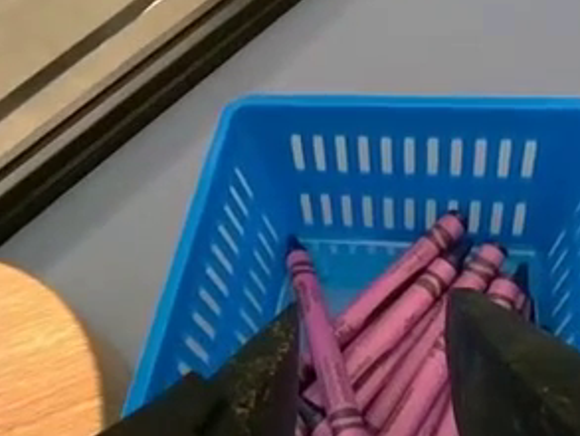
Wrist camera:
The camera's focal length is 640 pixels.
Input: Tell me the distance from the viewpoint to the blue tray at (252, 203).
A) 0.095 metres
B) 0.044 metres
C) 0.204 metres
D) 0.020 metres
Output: C
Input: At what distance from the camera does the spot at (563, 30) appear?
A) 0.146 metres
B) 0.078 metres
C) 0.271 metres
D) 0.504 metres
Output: C
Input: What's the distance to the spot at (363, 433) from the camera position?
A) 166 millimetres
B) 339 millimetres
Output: A
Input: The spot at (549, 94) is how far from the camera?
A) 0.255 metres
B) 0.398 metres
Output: A
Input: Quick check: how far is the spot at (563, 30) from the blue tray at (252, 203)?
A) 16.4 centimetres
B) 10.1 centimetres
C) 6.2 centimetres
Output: A
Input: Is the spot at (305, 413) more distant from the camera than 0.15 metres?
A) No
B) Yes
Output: B
